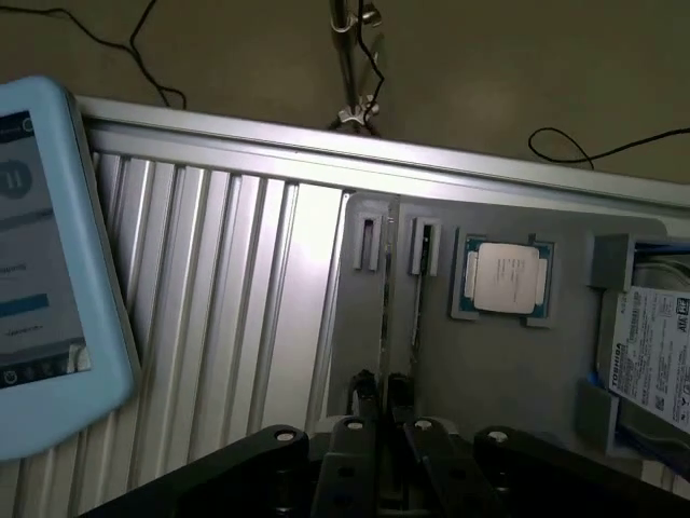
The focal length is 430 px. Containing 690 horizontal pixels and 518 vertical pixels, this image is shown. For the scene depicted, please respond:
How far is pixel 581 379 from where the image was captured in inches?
10.45

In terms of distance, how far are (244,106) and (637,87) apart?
1075mm

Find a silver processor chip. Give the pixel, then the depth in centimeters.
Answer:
[506,276], 25.8 centimeters

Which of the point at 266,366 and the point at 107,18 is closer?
the point at 266,366

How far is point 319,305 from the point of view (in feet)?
0.934

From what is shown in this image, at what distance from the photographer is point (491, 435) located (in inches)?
4.07

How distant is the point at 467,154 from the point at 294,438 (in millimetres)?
233

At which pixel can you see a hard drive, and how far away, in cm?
[652,362], 20.4 cm

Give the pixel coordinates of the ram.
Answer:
(385,313)

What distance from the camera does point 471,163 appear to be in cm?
28.0

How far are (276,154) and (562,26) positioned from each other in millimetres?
1210

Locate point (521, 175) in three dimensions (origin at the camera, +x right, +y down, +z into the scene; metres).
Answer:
(0.117, -0.058, 0.279)

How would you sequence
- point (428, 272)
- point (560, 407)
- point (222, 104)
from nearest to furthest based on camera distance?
point (428, 272)
point (560, 407)
point (222, 104)

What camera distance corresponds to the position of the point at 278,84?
1.177 meters

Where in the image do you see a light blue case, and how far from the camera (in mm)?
(43,260), 257 mm

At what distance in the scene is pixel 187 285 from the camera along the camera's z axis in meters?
0.290

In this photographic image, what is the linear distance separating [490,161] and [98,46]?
1337mm

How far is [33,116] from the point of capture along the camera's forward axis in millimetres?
250

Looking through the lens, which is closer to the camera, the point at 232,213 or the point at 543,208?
the point at 543,208

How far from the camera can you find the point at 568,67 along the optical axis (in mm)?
1144

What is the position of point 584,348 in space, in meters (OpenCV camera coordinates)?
(0.153, 0.053, 0.267)
